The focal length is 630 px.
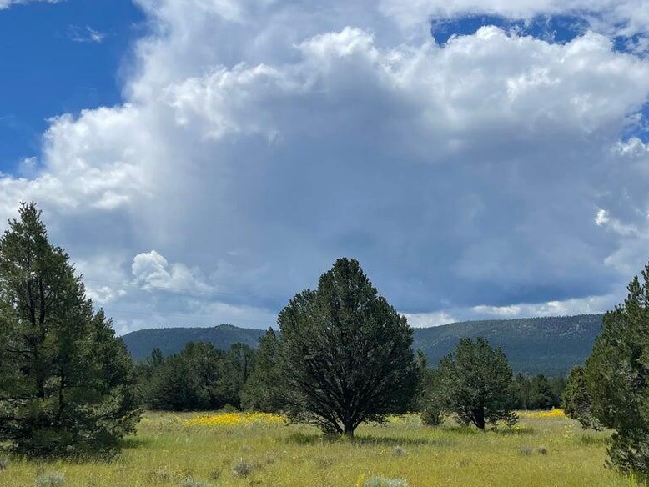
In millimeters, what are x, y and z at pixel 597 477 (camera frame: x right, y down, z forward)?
(7710, 6603, 16454)

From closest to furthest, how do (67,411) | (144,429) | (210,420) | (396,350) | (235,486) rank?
(235,486) → (67,411) → (396,350) → (144,429) → (210,420)

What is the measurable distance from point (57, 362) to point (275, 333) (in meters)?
11.9

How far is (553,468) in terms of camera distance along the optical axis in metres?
18.9

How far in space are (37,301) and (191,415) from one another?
1672 inches

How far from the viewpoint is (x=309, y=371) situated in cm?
3128

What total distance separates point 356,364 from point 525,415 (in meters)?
41.0

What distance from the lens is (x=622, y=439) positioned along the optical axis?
52.2 feet

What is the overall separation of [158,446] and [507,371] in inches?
871

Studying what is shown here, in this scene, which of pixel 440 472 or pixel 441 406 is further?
pixel 441 406

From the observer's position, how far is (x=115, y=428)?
2676 cm

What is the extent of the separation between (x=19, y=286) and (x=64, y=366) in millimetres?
3330

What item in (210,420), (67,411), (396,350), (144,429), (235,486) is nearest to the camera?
(235,486)

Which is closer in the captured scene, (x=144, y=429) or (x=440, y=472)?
(x=440, y=472)

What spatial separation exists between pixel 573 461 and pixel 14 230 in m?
21.7

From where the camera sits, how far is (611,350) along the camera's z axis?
58.0 feet

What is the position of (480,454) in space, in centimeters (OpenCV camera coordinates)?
(617, 836, 2364)

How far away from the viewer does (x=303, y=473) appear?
694 inches

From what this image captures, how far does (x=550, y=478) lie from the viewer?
16.6m

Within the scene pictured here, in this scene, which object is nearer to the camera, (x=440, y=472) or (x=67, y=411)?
(x=440, y=472)

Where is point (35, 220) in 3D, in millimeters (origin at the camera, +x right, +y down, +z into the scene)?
(-10410, -704, 24247)

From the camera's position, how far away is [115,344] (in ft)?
106

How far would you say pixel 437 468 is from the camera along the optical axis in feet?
62.1
